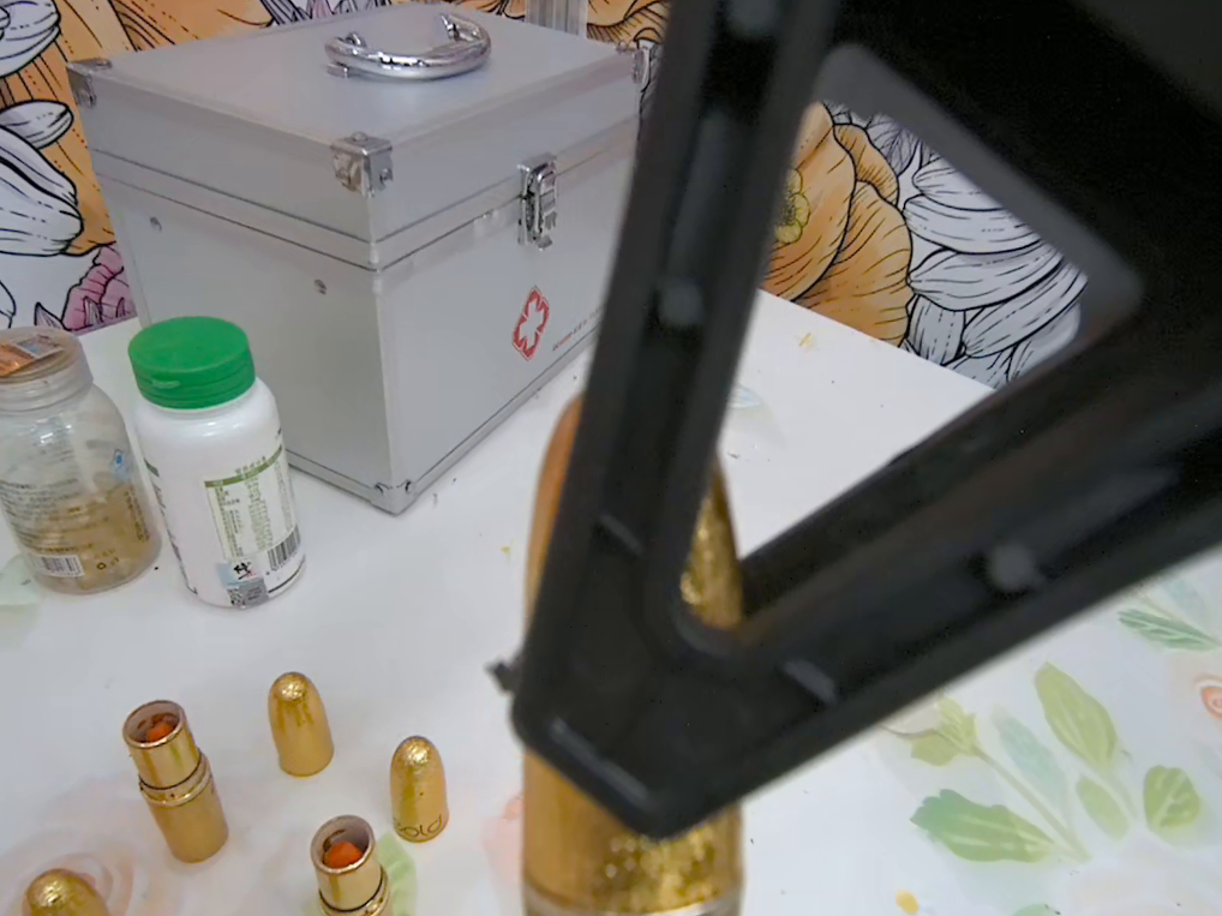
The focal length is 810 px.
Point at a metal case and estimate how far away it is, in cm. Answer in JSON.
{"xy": [365, 179], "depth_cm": 31.0}
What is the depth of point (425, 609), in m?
0.367
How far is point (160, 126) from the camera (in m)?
0.341
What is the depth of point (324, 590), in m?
0.368
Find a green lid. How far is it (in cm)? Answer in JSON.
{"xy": [189, 354], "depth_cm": 29.7}
